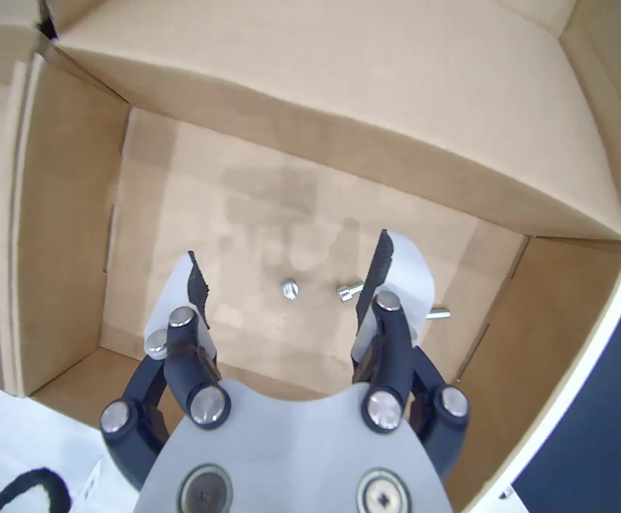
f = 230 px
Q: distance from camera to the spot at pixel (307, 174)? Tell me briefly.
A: 0.164 m from the camera.
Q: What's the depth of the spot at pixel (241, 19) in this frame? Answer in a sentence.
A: Its depth is about 0.102 m.
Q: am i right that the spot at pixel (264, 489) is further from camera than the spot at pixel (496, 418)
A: Nope
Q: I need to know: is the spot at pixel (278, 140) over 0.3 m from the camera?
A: Nope
